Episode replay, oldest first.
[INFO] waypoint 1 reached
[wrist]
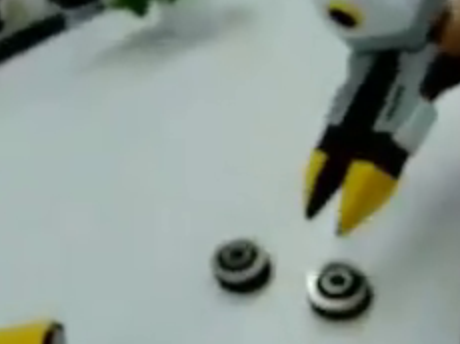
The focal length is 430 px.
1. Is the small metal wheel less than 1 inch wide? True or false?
False
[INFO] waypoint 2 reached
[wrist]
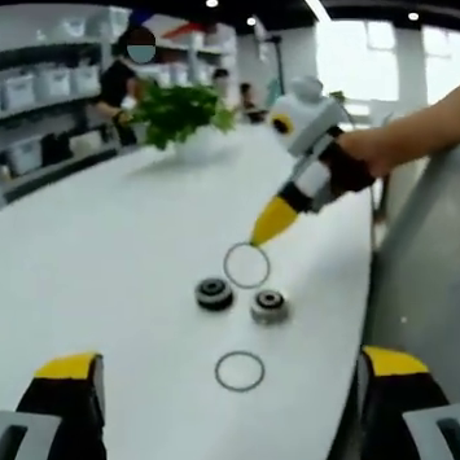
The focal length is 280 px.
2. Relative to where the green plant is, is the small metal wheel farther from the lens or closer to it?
Closer
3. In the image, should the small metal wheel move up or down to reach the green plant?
Up
